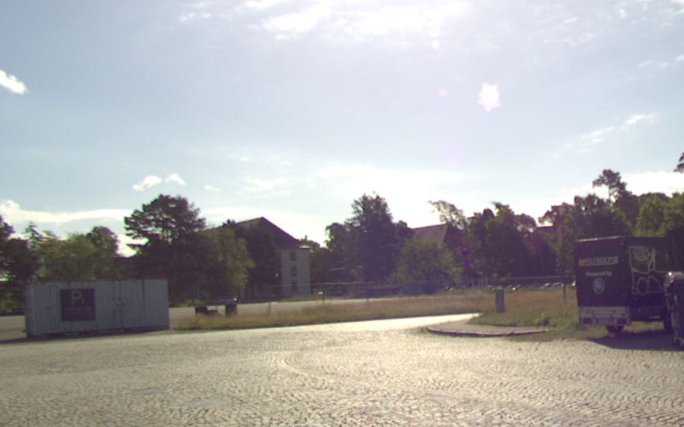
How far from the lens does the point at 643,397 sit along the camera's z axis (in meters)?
8.22

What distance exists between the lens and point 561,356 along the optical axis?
12.7 metres

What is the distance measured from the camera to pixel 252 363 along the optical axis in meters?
15.8

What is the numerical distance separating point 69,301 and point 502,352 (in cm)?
2860

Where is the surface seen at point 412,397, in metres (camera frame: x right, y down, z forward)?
(0.88, 2.25, 9.28)

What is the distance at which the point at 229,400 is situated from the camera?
10.1 m

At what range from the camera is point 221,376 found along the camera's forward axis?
13475 mm

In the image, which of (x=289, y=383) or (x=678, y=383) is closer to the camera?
(x=678, y=383)

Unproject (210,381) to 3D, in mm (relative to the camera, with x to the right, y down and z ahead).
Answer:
(-2160, 2745, 12909)

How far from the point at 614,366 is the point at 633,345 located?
304cm

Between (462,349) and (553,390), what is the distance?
6.34m

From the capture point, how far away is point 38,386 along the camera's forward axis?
14.0 m

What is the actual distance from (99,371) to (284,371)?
454 centimetres

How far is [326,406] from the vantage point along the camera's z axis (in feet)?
30.0

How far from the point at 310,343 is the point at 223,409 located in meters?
12.0

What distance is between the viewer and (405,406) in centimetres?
863

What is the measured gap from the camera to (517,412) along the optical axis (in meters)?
7.77

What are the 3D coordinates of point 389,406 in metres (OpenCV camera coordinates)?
(0.55, 2.21, 8.74)

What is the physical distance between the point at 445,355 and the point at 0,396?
7627mm

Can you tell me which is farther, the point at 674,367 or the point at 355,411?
the point at 674,367

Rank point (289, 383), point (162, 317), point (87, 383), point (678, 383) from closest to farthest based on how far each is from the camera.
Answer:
point (678, 383) < point (289, 383) < point (87, 383) < point (162, 317)

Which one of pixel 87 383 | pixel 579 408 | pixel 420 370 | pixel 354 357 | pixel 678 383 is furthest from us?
pixel 354 357

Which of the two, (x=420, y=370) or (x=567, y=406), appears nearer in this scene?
(x=567, y=406)
